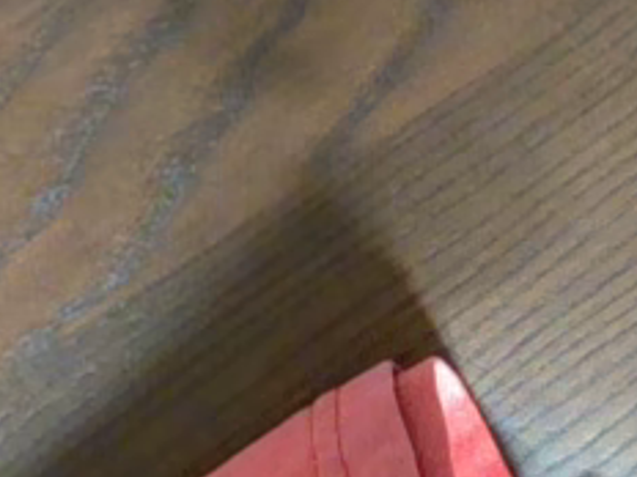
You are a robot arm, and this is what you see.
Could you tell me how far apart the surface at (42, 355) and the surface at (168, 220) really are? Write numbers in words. four centimetres
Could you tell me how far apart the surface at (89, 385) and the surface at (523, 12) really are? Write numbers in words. twelve centimetres
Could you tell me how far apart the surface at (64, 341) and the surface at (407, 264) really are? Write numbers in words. eight centimetres
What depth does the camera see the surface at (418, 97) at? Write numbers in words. nineteen centimetres
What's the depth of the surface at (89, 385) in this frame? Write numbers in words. twenty centimetres
